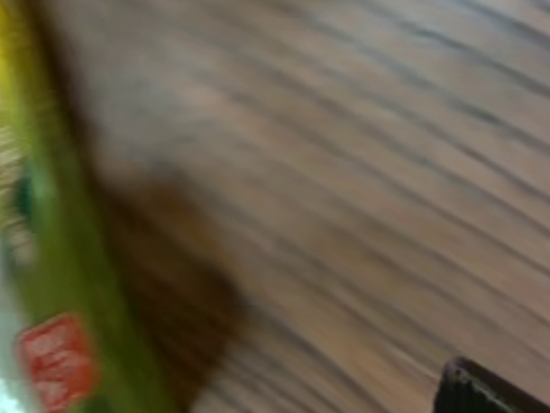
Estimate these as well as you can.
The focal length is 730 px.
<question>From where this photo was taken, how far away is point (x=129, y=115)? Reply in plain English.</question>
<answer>Around 161 mm.</answer>
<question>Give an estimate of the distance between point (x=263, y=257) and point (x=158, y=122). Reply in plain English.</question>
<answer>It comes to 39 mm.</answer>
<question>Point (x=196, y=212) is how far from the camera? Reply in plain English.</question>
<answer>167 mm from the camera.</answer>
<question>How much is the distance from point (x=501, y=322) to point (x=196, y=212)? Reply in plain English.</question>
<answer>70 mm or so.</answer>
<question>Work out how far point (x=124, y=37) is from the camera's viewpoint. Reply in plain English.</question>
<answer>It's 157 mm away.</answer>
